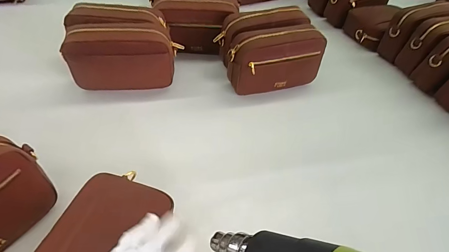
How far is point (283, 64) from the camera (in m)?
0.575
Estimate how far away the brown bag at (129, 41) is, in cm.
60.1
